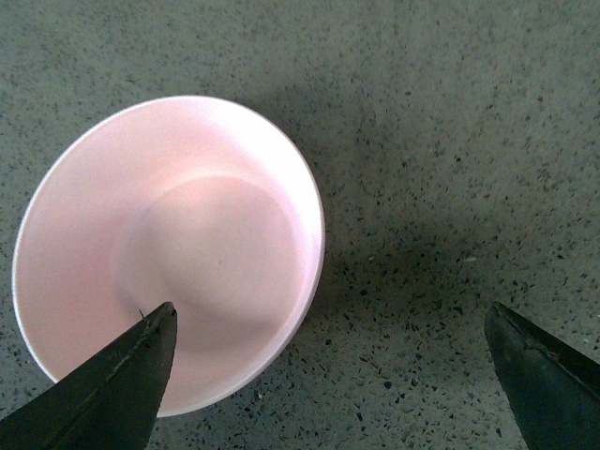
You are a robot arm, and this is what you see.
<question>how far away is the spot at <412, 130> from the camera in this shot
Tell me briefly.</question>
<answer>Estimated at 17.9 cm.</answer>
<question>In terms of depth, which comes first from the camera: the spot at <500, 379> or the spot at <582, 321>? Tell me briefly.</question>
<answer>The spot at <500, 379>, I think.</answer>
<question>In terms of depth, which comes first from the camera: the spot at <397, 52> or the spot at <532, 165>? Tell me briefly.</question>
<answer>The spot at <532, 165> is nearer.</answer>
